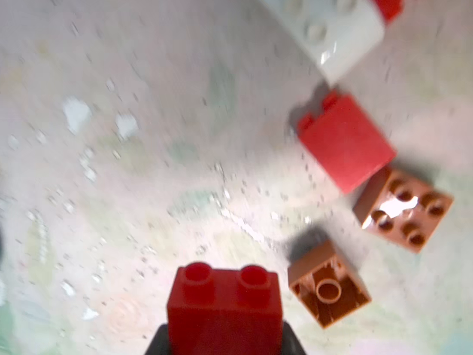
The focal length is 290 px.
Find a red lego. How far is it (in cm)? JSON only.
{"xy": [223, 304], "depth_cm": 7.9}
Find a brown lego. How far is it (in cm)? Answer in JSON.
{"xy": [323, 280], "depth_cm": 15.3}
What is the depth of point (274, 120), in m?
0.164
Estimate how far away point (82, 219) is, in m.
0.204
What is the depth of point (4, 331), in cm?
24.6
